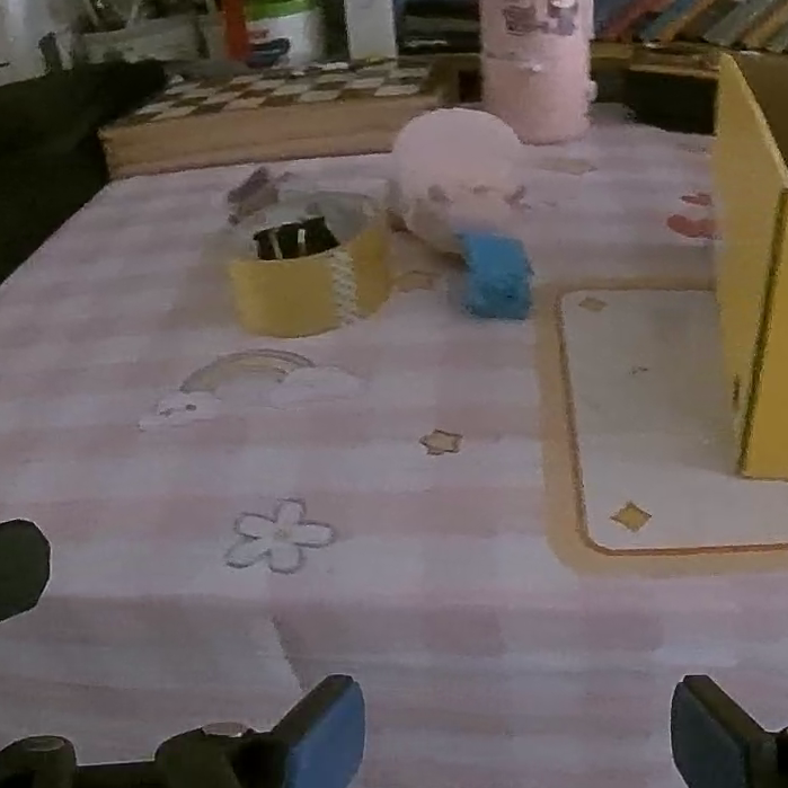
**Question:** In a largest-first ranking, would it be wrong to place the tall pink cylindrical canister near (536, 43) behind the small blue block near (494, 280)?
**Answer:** yes

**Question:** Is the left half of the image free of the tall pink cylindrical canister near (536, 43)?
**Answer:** yes

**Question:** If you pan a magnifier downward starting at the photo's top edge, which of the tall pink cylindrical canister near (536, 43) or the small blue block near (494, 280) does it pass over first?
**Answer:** the tall pink cylindrical canister

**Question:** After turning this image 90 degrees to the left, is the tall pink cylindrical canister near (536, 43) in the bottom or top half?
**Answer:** top

